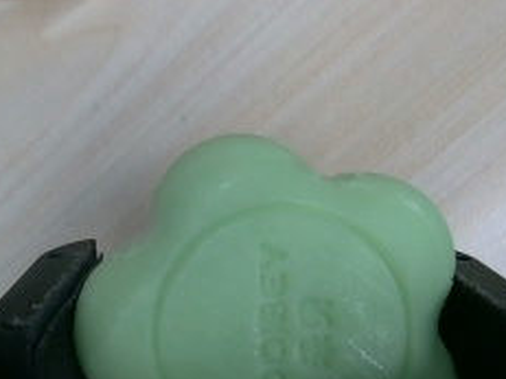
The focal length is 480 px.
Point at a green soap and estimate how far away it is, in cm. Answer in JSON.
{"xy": [257, 338], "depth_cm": 7.1}
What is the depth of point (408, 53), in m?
0.138
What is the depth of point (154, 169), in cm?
13.7
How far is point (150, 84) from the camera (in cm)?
13.8
